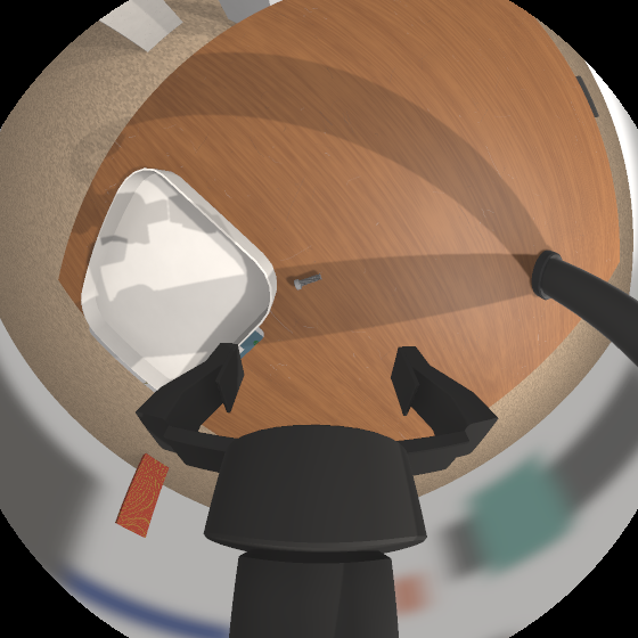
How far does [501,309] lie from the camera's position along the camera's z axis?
11.86 inches

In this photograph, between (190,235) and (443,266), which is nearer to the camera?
(190,235)

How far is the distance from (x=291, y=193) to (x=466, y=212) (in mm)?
222

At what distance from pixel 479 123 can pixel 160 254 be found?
1.511 ft

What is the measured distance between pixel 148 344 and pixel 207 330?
127 mm

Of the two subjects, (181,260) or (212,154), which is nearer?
(212,154)

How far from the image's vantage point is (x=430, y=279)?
0.910 ft

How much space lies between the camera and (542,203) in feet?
0.705

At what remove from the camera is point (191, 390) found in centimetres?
8.5

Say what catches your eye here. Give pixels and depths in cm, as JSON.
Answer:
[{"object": "tray", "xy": [172, 278], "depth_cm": 26.0}, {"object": "bolt", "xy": [307, 281], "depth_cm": 26.6}]

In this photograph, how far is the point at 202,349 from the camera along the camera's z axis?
311mm

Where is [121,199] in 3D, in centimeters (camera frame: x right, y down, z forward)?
(-24.8, -14.9, 18.7)

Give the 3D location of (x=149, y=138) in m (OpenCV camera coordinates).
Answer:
(-0.216, -0.231, 0.173)

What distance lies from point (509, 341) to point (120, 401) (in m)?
2.932

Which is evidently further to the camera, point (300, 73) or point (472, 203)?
point (472, 203)

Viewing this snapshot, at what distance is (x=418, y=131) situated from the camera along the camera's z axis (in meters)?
0.190

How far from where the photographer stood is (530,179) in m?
0.200

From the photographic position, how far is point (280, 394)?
1.180 feet
